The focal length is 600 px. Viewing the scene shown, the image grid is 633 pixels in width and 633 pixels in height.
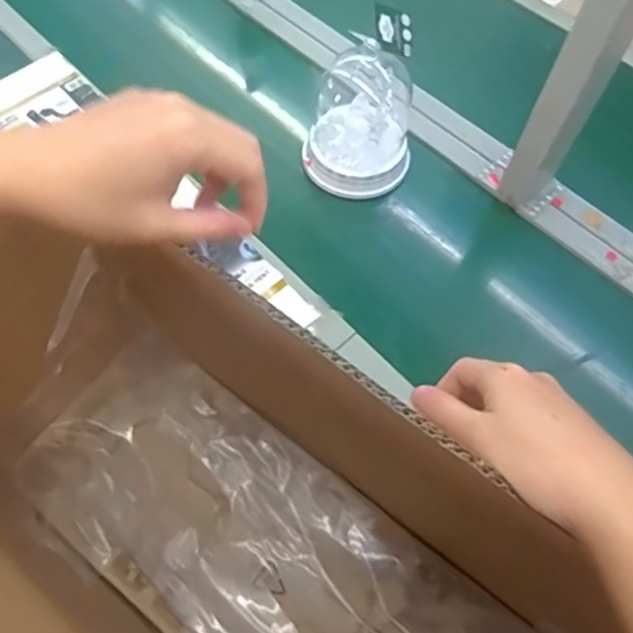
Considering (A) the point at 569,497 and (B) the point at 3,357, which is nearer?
(A) the point at 569,497

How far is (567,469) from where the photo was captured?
29.4cm

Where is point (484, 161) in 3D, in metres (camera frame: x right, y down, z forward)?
(0.243, -0.227, 0.870)

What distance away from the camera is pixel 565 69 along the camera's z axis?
0.641m

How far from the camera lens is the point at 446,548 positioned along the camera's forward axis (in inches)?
21.81

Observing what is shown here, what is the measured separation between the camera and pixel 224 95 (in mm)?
939

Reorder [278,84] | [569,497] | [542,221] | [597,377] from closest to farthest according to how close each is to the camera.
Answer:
[569,497] < [597,377] < [542,221] < [278,84]

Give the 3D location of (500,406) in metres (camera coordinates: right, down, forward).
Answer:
(0.096, 0.046, 0.330)

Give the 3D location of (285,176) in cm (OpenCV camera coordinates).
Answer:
(-4.9, -21.4, 89.8)

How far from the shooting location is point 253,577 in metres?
0.583

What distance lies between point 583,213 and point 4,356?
2.457 ft

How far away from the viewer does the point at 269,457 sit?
24.20 inches

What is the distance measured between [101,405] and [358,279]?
1.298 ft

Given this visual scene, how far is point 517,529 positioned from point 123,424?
0.397 metres

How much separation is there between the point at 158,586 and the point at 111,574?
0.044 m

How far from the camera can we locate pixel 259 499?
1.977 feet

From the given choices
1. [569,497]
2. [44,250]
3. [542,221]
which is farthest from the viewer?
[542,221]

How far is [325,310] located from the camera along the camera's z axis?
763mm

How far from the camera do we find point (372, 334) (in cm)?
85.2

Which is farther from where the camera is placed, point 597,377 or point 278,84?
point 278,84

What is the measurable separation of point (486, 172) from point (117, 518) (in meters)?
0.652

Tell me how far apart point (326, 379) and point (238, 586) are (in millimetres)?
203

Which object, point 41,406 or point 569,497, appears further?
point 41,406
